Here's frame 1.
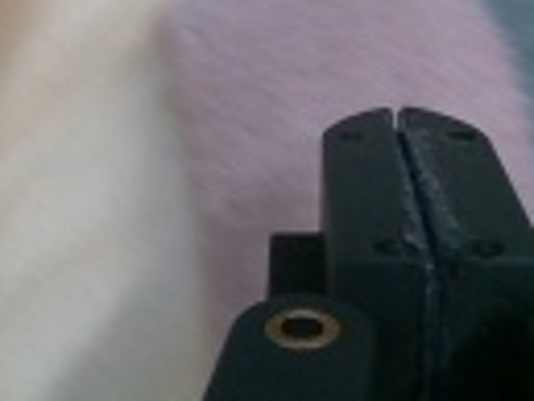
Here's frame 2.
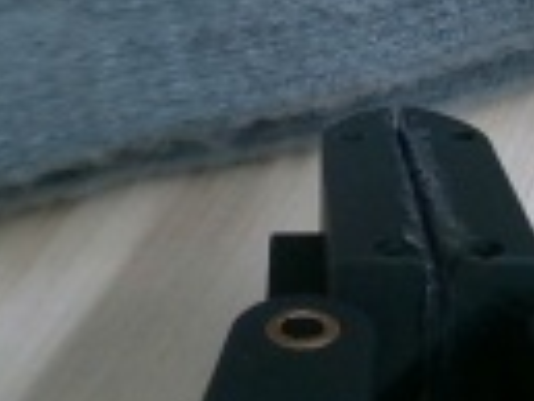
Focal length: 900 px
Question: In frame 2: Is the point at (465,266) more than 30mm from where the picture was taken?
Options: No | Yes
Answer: Yes

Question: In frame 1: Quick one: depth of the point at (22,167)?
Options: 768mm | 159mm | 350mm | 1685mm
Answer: 159mm

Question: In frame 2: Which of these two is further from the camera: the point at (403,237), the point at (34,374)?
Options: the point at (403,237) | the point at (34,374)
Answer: the point at (34,374)

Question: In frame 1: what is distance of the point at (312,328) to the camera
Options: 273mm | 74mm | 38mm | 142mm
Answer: 74mm

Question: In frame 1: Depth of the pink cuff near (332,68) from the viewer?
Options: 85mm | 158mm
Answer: 158mm

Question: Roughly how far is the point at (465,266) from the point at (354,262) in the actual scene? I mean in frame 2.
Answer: 10mm.

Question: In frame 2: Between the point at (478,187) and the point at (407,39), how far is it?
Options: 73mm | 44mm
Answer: 44mm

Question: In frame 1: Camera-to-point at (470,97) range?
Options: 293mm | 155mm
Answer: 155mm

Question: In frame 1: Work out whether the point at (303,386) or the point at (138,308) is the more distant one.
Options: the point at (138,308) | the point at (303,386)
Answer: the point at (138,308)

